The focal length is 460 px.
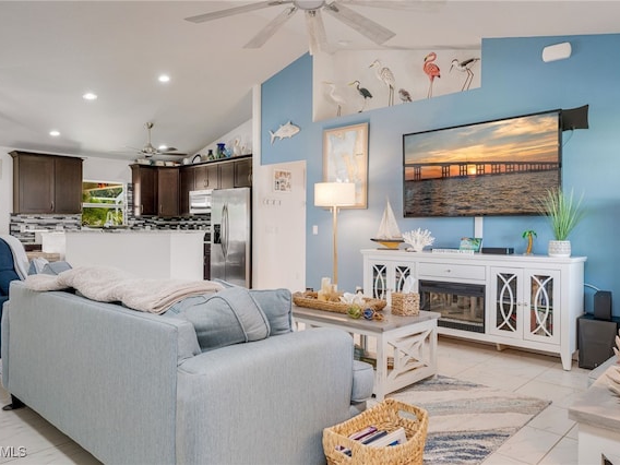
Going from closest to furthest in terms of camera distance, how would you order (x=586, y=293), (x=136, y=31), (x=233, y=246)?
1. (x=586, y=293)
2. (x=136, y=31)
3. (x=233, y=246)

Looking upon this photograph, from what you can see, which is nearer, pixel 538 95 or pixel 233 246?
pixel 538 95

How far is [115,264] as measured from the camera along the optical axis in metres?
5.54

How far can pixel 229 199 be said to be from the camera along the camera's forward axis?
6.92 metres

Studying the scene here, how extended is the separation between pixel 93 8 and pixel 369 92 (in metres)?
3.14

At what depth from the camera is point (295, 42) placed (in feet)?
18.4

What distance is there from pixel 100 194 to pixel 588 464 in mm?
8599

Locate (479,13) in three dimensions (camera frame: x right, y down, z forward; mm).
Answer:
(1378, -1780, 3798)

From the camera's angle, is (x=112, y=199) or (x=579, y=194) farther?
(x=112, y=199)

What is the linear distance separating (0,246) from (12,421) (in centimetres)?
153

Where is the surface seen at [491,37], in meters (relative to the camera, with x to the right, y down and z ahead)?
(1.68, -1.81, 4.33)

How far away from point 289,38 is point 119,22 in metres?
1.97

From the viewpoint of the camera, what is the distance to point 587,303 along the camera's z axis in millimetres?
3910

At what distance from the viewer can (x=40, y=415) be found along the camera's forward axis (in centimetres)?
245

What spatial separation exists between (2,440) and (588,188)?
14.4ft

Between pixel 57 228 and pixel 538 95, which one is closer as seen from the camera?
pixel 538 95

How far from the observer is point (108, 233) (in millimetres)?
5446

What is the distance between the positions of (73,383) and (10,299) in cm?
102

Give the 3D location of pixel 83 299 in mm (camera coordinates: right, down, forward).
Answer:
(-1042, 309, 2109)

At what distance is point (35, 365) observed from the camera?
2370 millimetres

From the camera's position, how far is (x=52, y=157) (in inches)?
289

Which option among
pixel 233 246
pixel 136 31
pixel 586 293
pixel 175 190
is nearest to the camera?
pixel 586 293

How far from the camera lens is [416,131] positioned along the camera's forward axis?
493 centimetres
